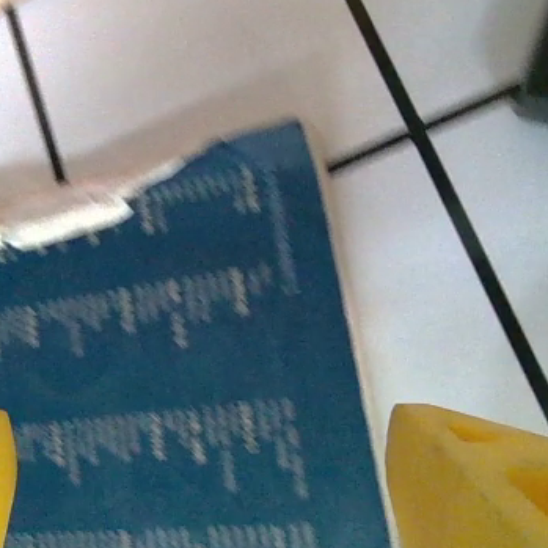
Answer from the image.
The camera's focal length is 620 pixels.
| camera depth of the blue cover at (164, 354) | 163 millimetres |
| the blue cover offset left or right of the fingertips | Left 7 millimetres |
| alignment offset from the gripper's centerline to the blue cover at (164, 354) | Left 7 millimetres / down 34 millimetres |
